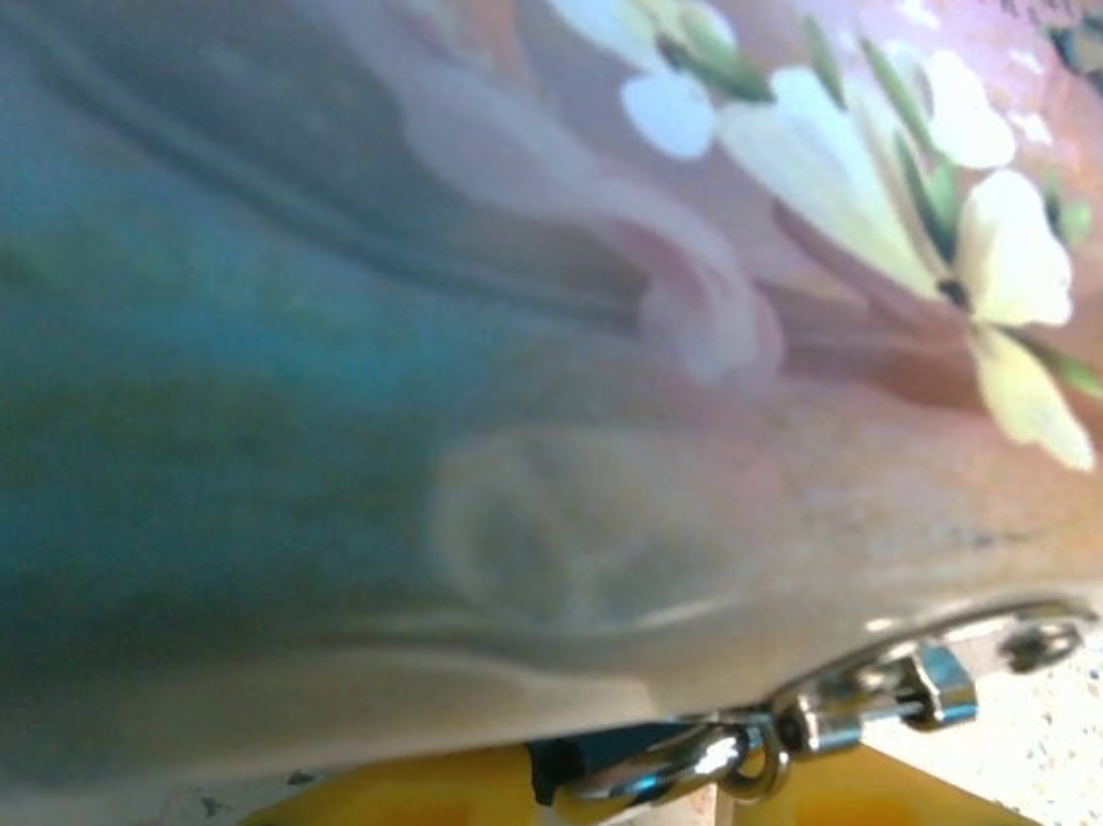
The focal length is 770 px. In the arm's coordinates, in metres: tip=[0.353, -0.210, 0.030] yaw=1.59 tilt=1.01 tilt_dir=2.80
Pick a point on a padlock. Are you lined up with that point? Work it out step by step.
Padlock: at (601, 752)
Where the gripper would land if it went straight down: (632, 750)
Error right in the image ≈ -0.014 m
Error up in the image ≈ -0.003 m
Image right, in the arm's axes = (cos(yaw), sin(yaw)) = (cos(1.59), sin(1.59)) = (-0.019, 1.000)
Image up, in the arm's axes = (-sin(yaw), cos(yaw)) = (-1.000, -0.019)
Move = error right × image right + error up × image up = -0.014 × (-0.019, 1.000) + (-0.003) × (-1.000, -0.019) = (0.003, -0.014) m
Target = tip + move = (0.353, -0.210) + (0.003, -0.014) = (0.356, -0.224) m
Distance to move = √(0.003² + (-0.014)²) = 0.014 m
Lined up (within 0.02 m)? 0.014 < 0.02, so yes
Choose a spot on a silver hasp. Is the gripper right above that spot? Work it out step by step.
Silver hasp: at (937, 675)
Where the gripper would land if it went straight down: (632, 750)
Error right in the image ≈ 0.004 m
Error up in the image ≈ 0.002 m
Image right, in the arm's axes = (cos(yaw), sin(yaw)) = (cos(1.59), sin(1.59)) = (-0.019, 1.000)
Image up, in the arm's axes = (-sin(yaw), cos(yaw)) = (-1.000, -0.019)
Move = error right × image right + error up × image up = 0.004 × (-0.019, 1.000) + 0.002 × (-1.000, -0.019) = (-0.002, 0.004) m
Target = tip + move = (0.353, -0.210) + (-0.002, 0.004) = (0.351, -0.206) m
Distance to move = √((-0.002)² + 0.004²) = 0.004 m
Lined up (within 0.02 m)? 0.004 < 0.02, so yes
